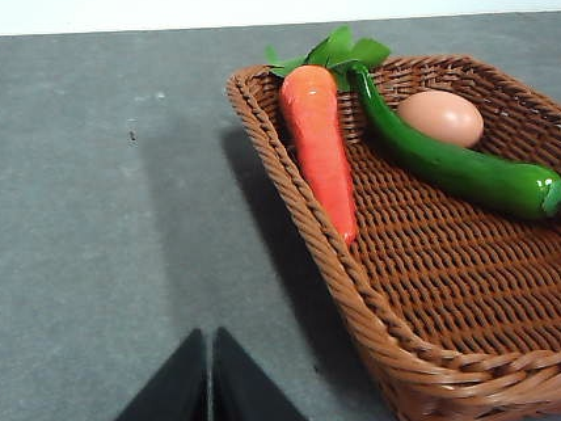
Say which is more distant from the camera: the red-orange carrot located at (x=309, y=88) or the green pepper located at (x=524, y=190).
the red-orange carrot

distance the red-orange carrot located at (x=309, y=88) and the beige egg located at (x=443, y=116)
3.8 inches

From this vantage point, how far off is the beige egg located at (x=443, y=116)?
15.9 inches

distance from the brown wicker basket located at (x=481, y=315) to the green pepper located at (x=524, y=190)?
3.4 inches

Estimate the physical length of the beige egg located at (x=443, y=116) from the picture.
2.2 inches

